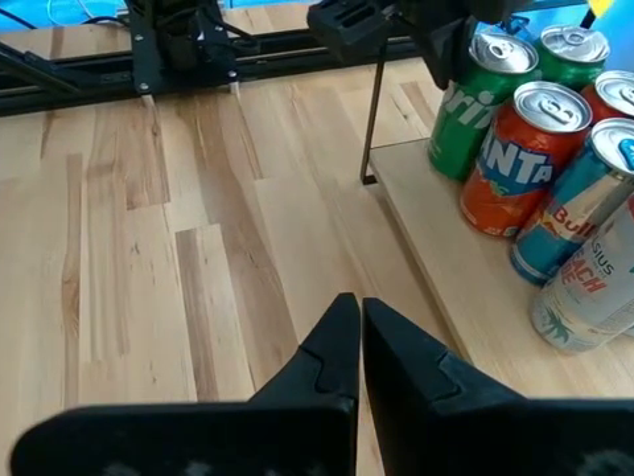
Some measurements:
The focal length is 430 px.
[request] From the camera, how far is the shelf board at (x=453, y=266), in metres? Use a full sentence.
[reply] Measured from the camera, the shelf board at (x=453, y=266) is 0.362 metres away.
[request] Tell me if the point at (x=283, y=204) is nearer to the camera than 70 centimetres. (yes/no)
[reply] Yes.
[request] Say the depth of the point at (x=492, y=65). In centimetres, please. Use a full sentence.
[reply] Measured from the camera, the point at (x=492, y=65) is 31.5 centimetres away.
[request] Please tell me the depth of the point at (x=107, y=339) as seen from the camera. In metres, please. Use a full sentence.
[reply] The range from the camera to the point at (x=107, y=339) is 0.363 metres.
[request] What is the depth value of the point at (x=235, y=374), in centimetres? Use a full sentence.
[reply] Measured from the camera, the point at (x=235, y=374) is 35.0 centimetres away.
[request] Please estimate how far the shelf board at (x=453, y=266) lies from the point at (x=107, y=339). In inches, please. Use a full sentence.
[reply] The distance separating the shelf board at (x=453, y=266) and the point at (x=107, y=339) is roughly 11.8 inches.
